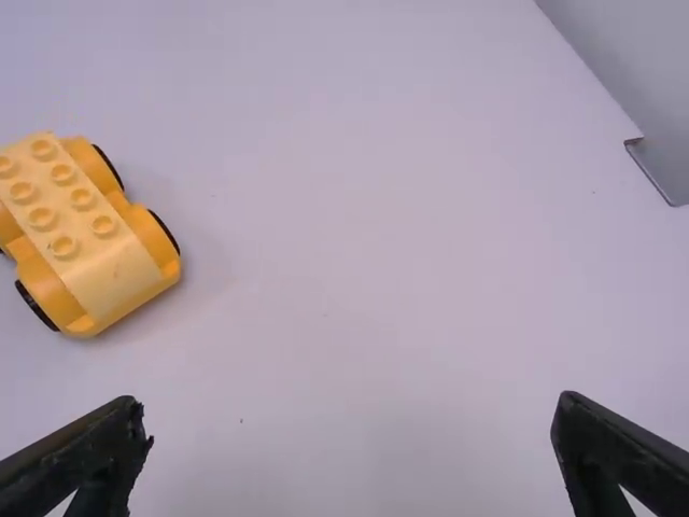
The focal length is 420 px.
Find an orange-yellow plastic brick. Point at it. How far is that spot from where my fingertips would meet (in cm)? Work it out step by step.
Where the fingertips would meet: pixel (348, 418), depth ≈ 9.5 cm
Orange-yellow plastic brick: pixel (92, 252), depth ≈ 16.5 cm
Forward = object depth − fingertip depth = 16.5 − 9.5 = 7.0 cm
Right of the fingertips ≈ -10.0 cm
Down from the fingertips ≈ -3.9 cm
Straight-line distance = √(forward² + right² + down²) = √(7.0² + (-10.0)² + (-3.9)²) = 12.8 cm
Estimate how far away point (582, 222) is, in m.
0.283
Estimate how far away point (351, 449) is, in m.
0.187
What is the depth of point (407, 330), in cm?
21.9
